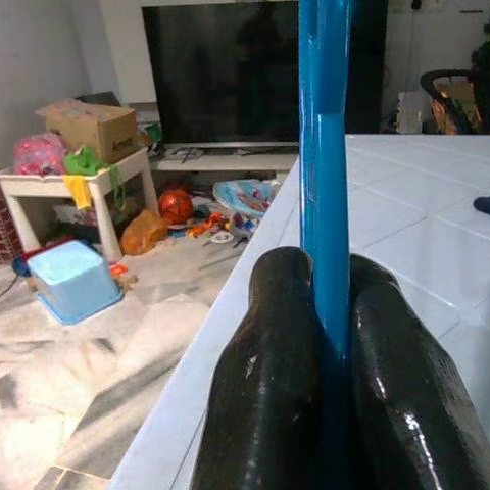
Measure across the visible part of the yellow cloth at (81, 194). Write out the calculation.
True span: about 13.8 cm
Edges: (71, 175), (88, 207)
Span in pixels = sqrt((88 - 71)^2 + (207 - 175)^2) = 36 px
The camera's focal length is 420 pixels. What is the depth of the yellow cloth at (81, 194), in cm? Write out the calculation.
Distance from the camera = focal length * true span / span in pixels = 420 * 13.8 / 36 = 161.0 cm
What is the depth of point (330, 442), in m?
0.065
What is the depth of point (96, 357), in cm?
126.5
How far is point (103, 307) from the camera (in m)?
1.483
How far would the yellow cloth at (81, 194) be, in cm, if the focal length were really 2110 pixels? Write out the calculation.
Distance from the camera = focal length * true span / span in pixels = 2110 * 13.8 / 36 = 808.8 cm
